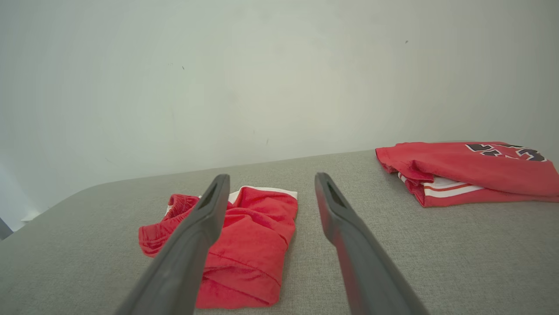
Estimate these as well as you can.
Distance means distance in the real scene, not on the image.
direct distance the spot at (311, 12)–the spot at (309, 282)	57 centimetres
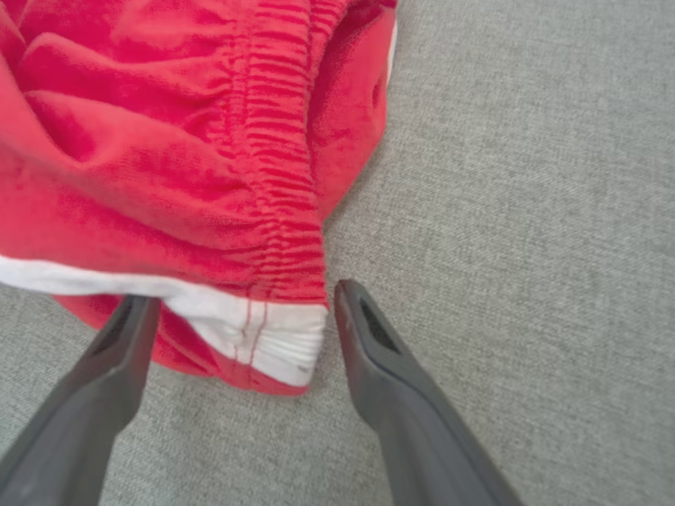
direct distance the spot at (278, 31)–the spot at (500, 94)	9 centimetres
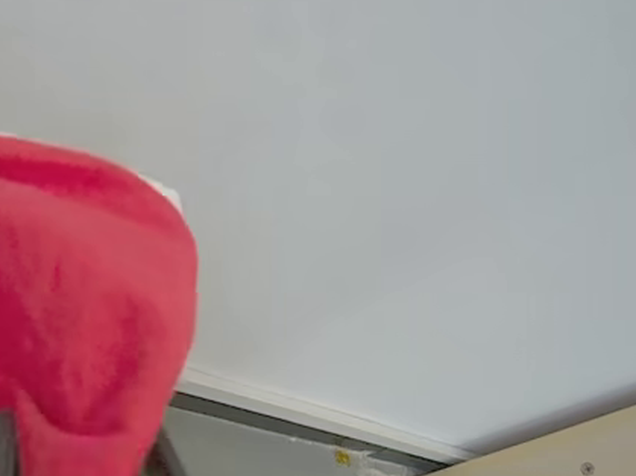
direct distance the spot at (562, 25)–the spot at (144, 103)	20 centimetres
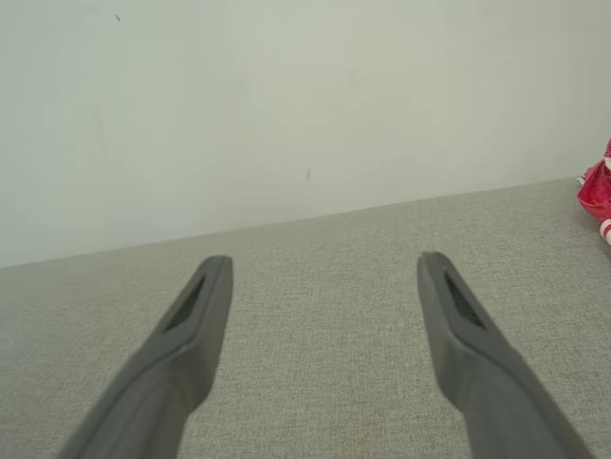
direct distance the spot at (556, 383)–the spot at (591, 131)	46 centimetres
